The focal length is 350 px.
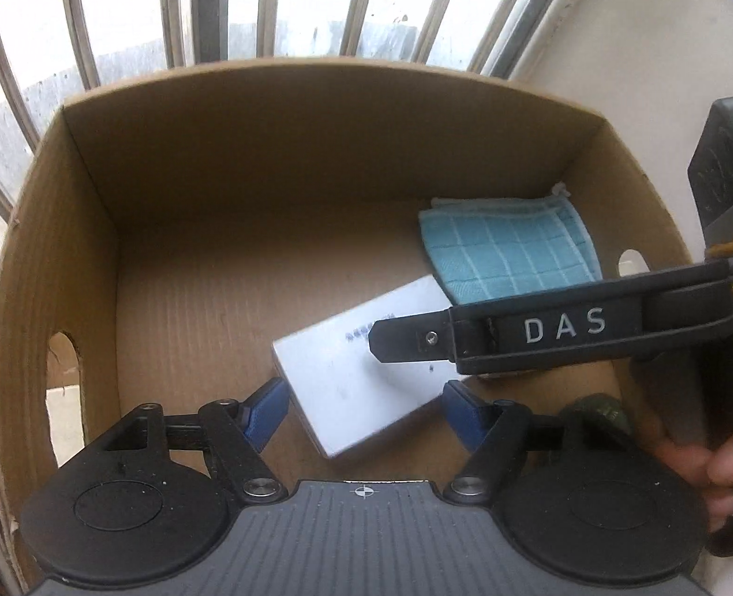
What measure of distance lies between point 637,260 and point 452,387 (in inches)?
7.57

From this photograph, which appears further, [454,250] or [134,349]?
[454,250]

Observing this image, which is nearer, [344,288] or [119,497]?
[119,497]

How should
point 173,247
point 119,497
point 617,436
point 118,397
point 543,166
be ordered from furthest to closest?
point 543,166 → point 173,247 → point 118,397 → point 617,436 → point 119,497

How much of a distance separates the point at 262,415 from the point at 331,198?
5.96 inches

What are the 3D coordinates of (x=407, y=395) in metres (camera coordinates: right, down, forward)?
(0.017, 0.039, 0.138)

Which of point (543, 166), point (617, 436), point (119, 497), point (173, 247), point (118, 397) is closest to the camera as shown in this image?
point (119, 497)

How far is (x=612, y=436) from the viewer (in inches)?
2.78

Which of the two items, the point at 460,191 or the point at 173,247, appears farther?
the point at 460,191

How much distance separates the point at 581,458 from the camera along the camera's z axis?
6.1 cm

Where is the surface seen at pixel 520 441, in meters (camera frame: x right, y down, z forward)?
(0.039, 0.036, 0.078)

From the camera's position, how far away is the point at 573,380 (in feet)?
0.66

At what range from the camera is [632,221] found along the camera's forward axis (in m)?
0.20

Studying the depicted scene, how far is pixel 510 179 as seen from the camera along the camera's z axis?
0.24m

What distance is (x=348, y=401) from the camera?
0.439 ft

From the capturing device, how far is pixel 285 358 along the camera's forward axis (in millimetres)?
139

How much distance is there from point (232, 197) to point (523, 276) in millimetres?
194

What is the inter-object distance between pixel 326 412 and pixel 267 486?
0.07 meters

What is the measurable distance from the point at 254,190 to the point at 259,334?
88 mm

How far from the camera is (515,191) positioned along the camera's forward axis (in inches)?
10.12

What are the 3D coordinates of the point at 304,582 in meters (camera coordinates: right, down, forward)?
(-0.009, 0.040, 0.037)

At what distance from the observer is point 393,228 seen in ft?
0.73

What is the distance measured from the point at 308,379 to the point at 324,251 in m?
0.09
